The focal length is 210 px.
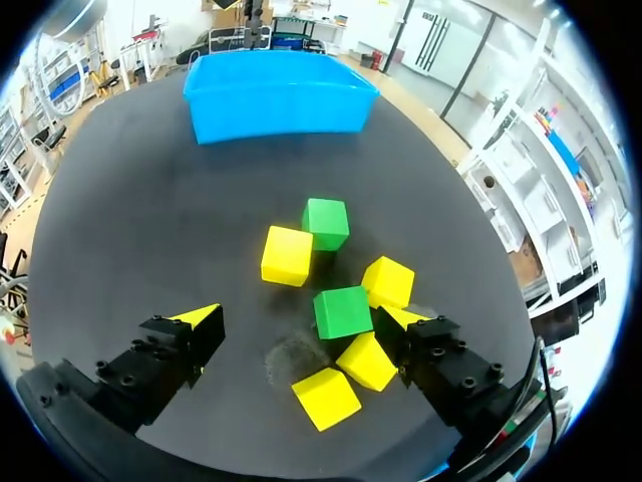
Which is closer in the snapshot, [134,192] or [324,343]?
[324,343]

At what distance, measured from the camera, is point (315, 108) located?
214mm

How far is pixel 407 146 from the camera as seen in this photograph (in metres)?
0.272

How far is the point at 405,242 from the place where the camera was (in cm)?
18.5

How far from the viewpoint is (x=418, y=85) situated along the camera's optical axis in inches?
92.90

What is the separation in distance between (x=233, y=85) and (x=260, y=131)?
0.068 meters

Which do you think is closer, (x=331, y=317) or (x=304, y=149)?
(x=331, y=317)

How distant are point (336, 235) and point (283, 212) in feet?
0.179

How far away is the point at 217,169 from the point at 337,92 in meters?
0.155

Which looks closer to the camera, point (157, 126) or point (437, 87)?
point (157, 126)

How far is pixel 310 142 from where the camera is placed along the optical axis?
232 millimetres

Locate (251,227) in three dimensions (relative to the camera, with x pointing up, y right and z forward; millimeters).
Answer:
(6, -46, 167)

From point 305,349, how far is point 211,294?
7.6 cm

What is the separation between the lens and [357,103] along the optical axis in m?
0.219

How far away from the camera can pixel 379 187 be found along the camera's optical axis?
0.705ft

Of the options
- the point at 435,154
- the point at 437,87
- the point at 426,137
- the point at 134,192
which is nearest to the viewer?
the point at 134,192

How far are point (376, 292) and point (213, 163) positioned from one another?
0.629ft

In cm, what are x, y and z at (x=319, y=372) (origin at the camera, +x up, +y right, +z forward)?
(-9.4, 0.8, 12.3)

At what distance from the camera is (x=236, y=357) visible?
0.388 ft

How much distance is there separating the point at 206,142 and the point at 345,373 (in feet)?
0.851

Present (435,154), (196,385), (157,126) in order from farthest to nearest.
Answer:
1. (435,154)
2. (157,126)
3. (196,385)

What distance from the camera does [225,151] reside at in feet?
0.673

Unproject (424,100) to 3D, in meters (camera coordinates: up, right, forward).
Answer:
(2.033, 1.774, 2.393)
